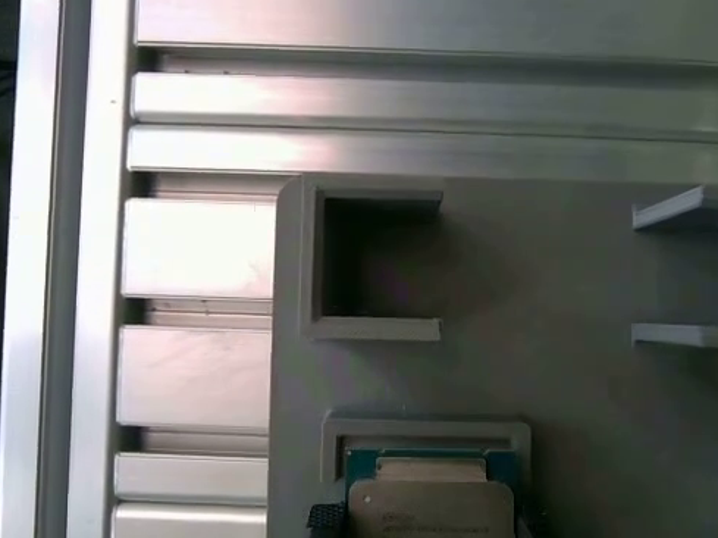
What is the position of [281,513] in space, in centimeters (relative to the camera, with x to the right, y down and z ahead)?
(-2.3, 7.2, 17.1)

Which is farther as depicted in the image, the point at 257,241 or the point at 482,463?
the point at 257,241

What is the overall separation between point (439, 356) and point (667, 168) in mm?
93

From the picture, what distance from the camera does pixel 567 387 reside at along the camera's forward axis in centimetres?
16.9

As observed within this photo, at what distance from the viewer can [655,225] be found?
0.531ft

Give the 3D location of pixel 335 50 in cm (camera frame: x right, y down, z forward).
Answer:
(-0.7, -6.9, 18.7)

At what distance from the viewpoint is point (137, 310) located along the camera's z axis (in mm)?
191

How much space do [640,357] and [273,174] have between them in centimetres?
12.6

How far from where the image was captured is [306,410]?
0.567ft

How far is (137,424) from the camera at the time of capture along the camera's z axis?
18.4cm

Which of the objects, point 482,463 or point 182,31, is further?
point 182,31

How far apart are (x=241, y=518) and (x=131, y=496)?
35 mm

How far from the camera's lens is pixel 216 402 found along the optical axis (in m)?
0.183

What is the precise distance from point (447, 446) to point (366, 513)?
30mm

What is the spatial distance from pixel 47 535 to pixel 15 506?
0.014 metres

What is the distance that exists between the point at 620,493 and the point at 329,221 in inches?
4.61

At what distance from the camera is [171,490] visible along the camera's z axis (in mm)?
183

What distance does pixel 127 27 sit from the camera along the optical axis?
0.627ft

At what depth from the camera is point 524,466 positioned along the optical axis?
0.516 feet

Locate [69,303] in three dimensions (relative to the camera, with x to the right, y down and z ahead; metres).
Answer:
(-0.092, 0.011, 0.190)
